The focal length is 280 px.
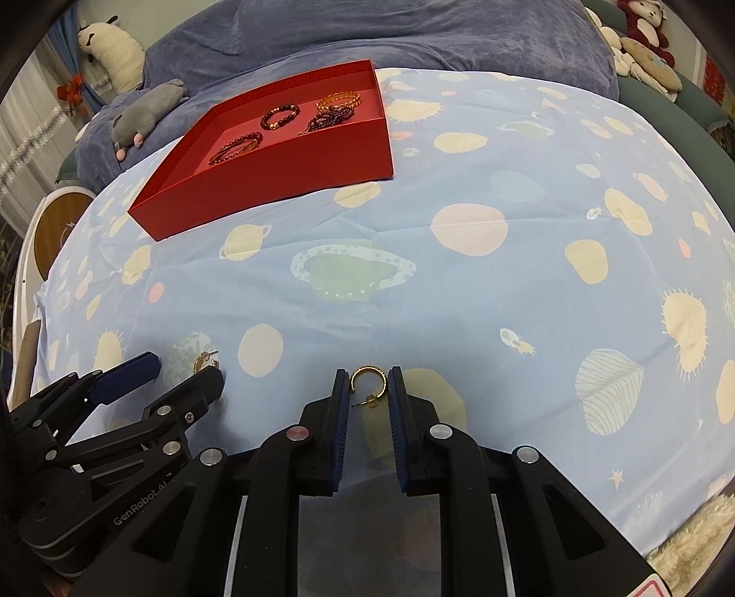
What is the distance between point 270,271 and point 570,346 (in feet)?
0.58

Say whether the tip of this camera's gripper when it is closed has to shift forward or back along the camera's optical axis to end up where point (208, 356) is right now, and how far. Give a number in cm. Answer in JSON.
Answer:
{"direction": "forward", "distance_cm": 2.1}

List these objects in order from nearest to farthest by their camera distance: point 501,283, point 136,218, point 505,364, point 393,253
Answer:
1. point 505,364
2. point 501,283
3. point 393,253
4. point 136,218

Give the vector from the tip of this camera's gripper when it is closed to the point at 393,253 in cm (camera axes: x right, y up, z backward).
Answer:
(1.3, 6.8, -3.1)

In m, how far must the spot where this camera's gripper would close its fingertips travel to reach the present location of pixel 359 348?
0.02

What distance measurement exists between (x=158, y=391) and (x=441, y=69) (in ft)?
3.12

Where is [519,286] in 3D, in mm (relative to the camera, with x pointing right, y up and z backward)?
(80, 12, -136)

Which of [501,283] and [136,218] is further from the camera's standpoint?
[136,218]

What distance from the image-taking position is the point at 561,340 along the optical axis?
0.386 ft

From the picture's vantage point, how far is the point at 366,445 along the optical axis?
0.374ft

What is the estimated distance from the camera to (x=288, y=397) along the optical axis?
13.2cm

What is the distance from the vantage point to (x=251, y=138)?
0.940 ft

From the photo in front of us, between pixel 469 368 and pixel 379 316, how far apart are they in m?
0.05

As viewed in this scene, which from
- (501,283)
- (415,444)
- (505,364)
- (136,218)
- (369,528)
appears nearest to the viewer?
(415,444)

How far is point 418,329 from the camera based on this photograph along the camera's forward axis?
0.14 meters

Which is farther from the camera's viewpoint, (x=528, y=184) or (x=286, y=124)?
(x=286, y=124)

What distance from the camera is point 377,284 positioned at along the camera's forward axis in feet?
0.50

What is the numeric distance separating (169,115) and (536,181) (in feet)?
4.29

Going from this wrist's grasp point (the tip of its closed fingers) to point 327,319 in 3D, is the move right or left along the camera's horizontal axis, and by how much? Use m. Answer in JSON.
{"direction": "left", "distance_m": 0.023}

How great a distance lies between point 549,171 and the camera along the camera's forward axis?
176 millimetres

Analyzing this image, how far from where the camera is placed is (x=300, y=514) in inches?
4.01

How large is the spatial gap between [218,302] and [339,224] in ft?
0.31

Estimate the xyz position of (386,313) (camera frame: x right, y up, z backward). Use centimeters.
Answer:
(0.9, -0.2, -14.3)

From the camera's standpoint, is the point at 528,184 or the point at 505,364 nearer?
the point at 505,364

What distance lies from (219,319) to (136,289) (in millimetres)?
128

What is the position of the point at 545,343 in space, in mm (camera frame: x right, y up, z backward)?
(86, -17, -119)

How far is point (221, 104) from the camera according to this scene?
11.53 inches
